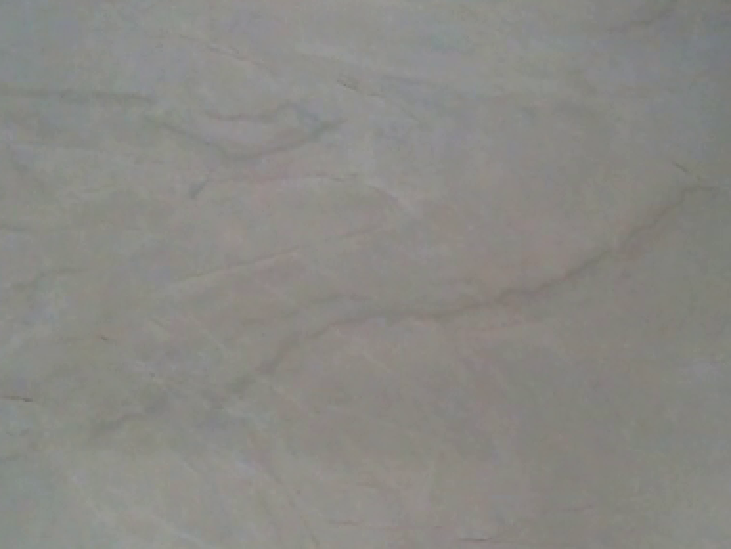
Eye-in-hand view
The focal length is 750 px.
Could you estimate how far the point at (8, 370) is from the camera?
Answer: About 0.324 meters.
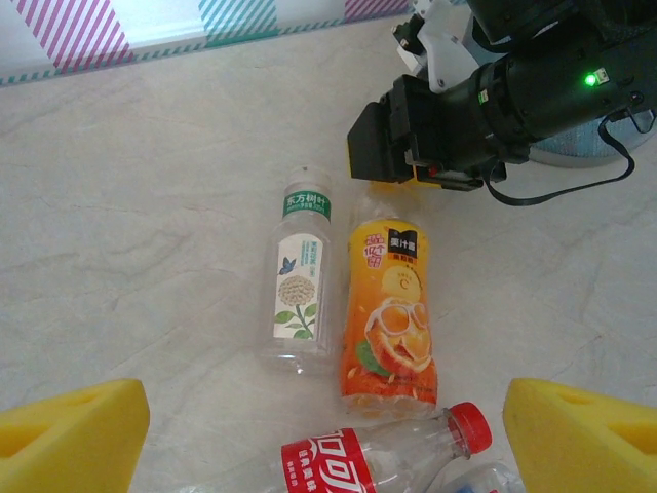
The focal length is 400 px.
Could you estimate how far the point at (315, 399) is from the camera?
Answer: About 0.296 meters.
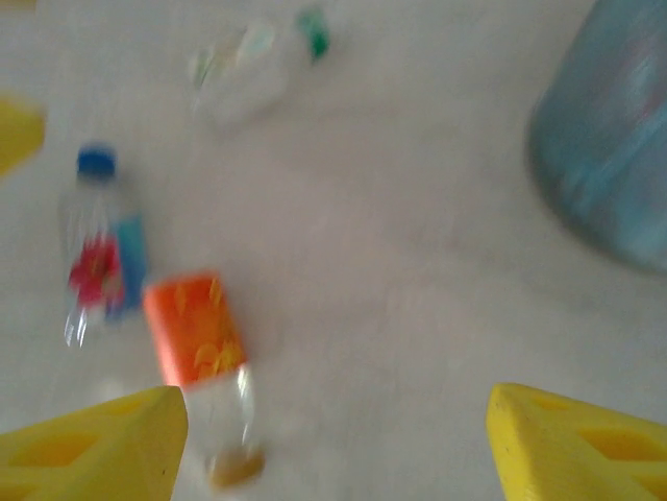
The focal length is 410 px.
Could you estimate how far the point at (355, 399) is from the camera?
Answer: About 0.320 meters.
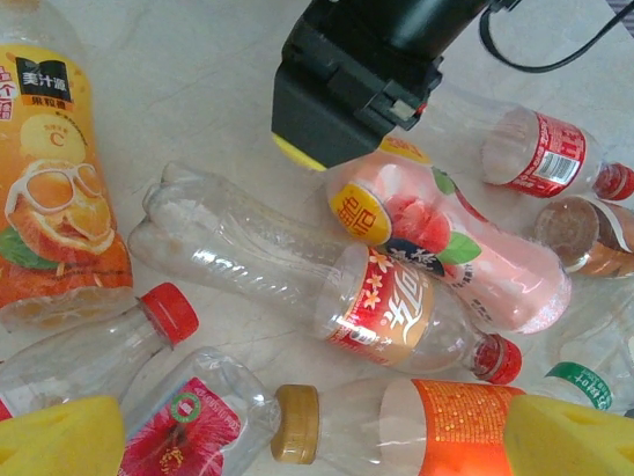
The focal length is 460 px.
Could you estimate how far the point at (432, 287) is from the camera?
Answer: About 0.263 meters.
